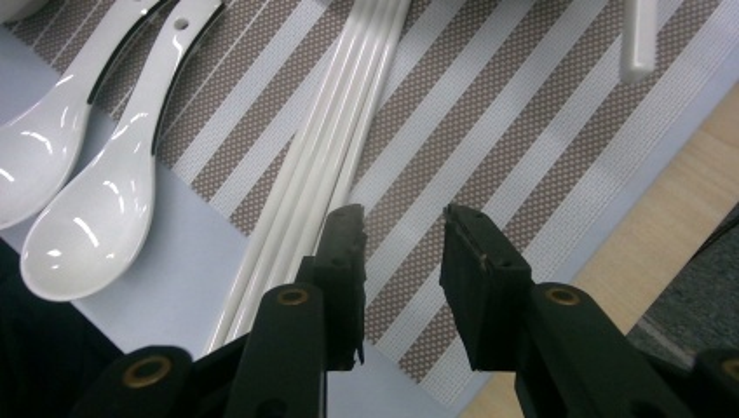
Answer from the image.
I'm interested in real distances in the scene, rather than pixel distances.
The distance separating the spot at pixel (420, 222) and the spot at pixel (438, 370) is roughly 6 cm.
The spot at pixel (691, 136) and the spot at pixel (584, 32) sit about 7 cm from each other.
The depth of the spot at pixel (408, 72) is 16 cm.
Out of the spot at pixel (420, 222) and the spot at pixel (147, 391), the one further from the camera is the spot at pixel (420, 222).
The distance from the spot at pixel (408, 72) to the spot at pixel (147, 391) is 14 cm.
Relative to the camera, the spot at pixel (584, 32) sits at a depth of 15 cm.
